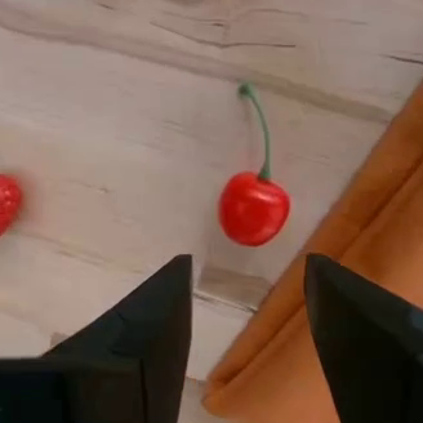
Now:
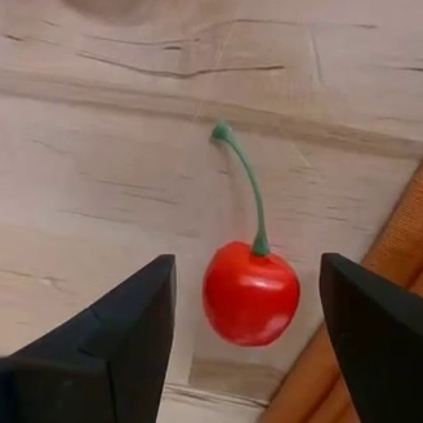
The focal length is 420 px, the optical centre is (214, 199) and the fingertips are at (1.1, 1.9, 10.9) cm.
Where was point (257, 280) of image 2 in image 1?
[260, 196]
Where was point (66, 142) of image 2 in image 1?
[132, 86]
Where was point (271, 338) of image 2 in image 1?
[266, 239]
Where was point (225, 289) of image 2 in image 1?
[235, 198]
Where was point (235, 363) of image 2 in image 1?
[236, 273]
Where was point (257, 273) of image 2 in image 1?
[260, 191]
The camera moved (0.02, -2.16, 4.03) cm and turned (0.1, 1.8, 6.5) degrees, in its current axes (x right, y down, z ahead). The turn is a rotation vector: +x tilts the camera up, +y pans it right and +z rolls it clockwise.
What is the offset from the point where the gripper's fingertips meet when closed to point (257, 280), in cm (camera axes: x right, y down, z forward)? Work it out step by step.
In image 1: (260, 196)
Lens distortion: small
Corrected for the turn = (260, 196) rotated by (-0.1, -1.8, -6.5) degrees = (246, 192)
Shift in y = 192 − 280 = -88 px
Pixels from centre = 192 − 199 = -7 px
Depth = (focal length × move down − pixels from centre × move ahead) / shift = (420 × (-2.16) − (-7) × 4.03) / (-88) = (-907.2 − (-28.21)) / (-88) = -878.99 / (-88) = 10.0 cm
Right of the camera = (x − centre x) × depth / focal length = (257 − 214) × 10.0 / 420 = 1.0 cm
Down from the camera = (y − centre y) × depth / focal length = (280 − 199) × 10.0 / 420 = 1.9 cm
From the fingertips = (right, down, depth) − fingertips = (1.0, 1.9, 10.0) − (1.1, 1.9, 10.9) = (-0.1, 0.0, -0.9) cm
Would closing now pinch that exact spot? yes
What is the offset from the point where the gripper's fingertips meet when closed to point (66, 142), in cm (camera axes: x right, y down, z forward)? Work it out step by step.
In image 1: (132, 86)
Lens distortion: small
Corrected for the turn = (132, 86) rotated by (-0.1, -1.8, -6.5) degrees = (106, 97)
Shift in y = 97 − 142 = -45 px
Pixels from centre = 97 − 199 = -102 px
Depth = (focal length × move down − pixels from centre × move ahead) / shift = (420 × (-2.16) − (-102) × 4.03) / (-45) = (-907.2 − (-411.06)) / (-45) = -496.14 / (-45) = 11.0 cm
Right of the camera = (x − centre x) × depth / focal length = (66 − 214) × 11.0 / 420 = -3.9 cm
Down from the camera = (y − centre y) × depth / focal length = (142 − 199) × 11.0 / 420 = -1.5 cm
From the fingertips = (right, down, depth) − fingertips = (-3.9, -1.5, 11.0) − (1.1, 1.9, 10.9) = (-5.0, -3.4, 0.1) cm
Would closing now pinch that exact spot? no
